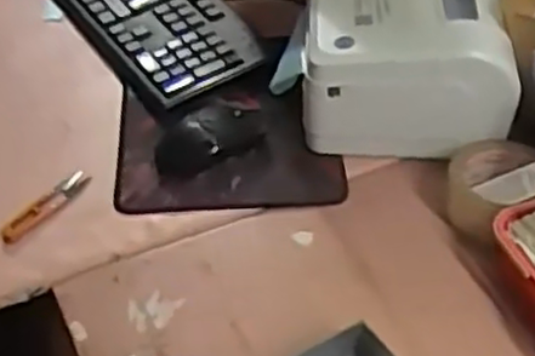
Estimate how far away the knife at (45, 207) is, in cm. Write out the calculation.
Edge pixels: (1, 239), (89, 175)
Physical size across the line of sight ≈ 9.9 cm
Apparent size = √((89 - 1)² + (239 - 175)²) = 109 px
Focal length ≈ 890 px
Depth = focal length · physical size / apparent size = 890 · 9.9 / 109 = 80.8 cm
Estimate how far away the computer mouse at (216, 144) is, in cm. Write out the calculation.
Edge pixels: (154, 162), (261, 113)
Physical size across the line of sight ≈ 11.3 cm
Apparent size = √((261 - 154)² + (162 - 113)²) = 118 px
Depth = focal length · physical size / apparent size = 890 · 11.3 / 118 = 85.2 cm
